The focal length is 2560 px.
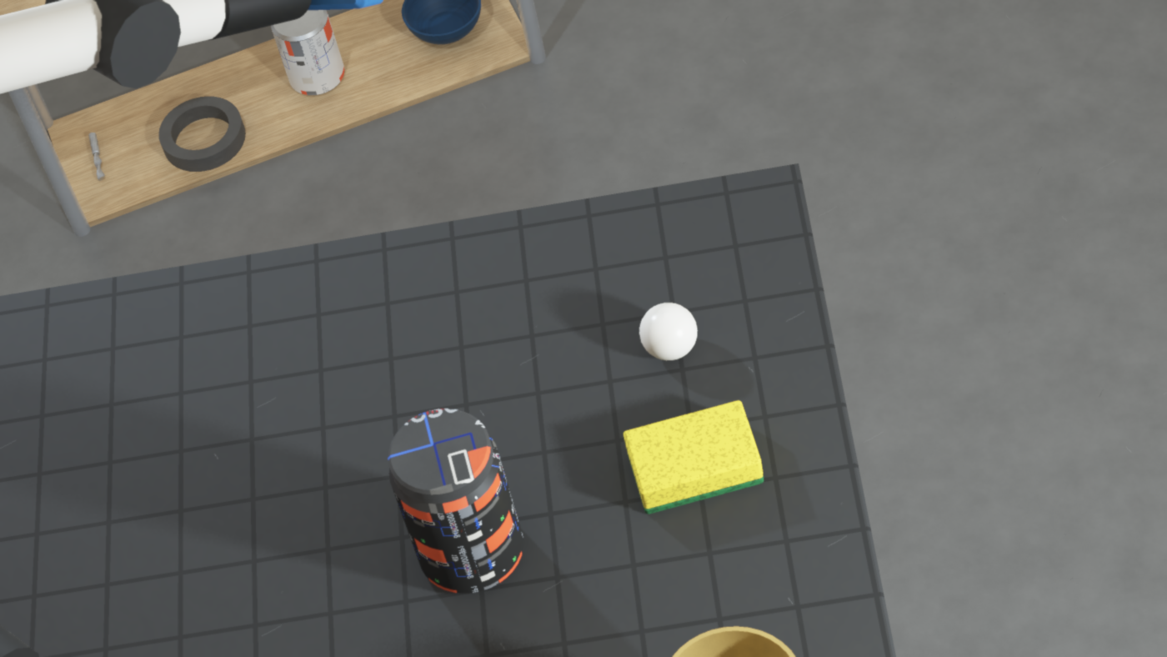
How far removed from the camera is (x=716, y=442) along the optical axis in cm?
179.0

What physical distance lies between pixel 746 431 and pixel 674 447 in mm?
51

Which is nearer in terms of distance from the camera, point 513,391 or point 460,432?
point 460,432

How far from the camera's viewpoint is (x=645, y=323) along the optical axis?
1853mm

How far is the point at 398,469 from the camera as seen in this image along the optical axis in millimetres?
1692

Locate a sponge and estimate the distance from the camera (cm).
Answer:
(693, 457), 178.5 cm

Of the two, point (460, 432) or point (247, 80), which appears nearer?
point (460, 432)

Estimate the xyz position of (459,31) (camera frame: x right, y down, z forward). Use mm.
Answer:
(-160, -384, 3309)

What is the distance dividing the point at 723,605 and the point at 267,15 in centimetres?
52.3

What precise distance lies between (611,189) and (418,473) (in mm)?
1516

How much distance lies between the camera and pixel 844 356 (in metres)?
2.97

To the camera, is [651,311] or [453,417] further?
[651,311]

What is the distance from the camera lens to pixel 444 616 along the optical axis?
1.77m

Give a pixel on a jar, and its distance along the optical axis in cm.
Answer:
(455,500), 168.9 cm

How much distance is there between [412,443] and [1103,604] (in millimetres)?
1237

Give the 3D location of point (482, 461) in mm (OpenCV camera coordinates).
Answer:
(-67, 87, 1687)

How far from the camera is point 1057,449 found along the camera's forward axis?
2850 millimetres

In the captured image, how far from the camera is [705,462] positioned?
178.1 cm

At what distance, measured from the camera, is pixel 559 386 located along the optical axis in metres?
1.87
